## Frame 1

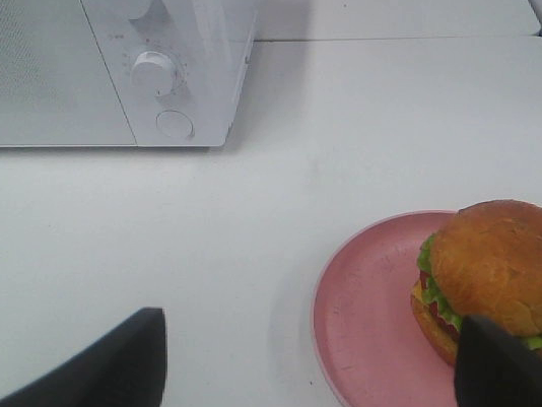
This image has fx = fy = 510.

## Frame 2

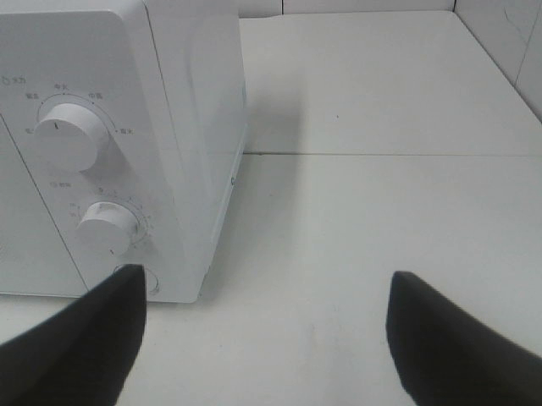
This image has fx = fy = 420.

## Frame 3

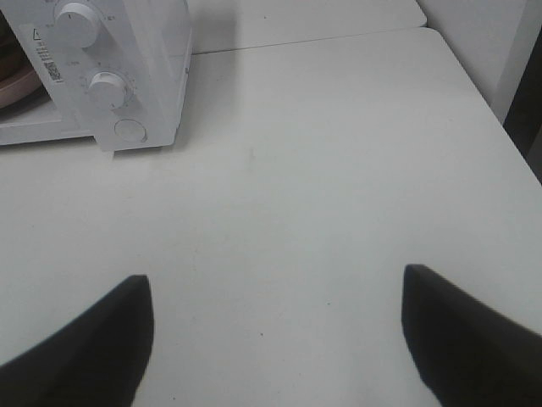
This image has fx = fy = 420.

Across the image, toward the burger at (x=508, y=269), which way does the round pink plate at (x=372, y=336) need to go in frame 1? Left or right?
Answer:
right
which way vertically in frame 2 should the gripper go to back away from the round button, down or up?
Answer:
down
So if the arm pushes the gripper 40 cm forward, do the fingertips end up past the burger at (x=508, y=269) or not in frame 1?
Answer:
yes
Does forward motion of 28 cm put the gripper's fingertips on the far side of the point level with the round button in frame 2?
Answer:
yes
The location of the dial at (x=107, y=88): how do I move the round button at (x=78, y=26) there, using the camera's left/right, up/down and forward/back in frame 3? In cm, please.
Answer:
right 0.8 cm, down 4.7 cm, forward 5.0 cm
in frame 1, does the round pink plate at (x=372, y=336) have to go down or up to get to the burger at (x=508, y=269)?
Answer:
up
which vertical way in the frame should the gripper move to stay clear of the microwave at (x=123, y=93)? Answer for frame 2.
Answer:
down
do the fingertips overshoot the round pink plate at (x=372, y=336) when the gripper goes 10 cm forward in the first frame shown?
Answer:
no
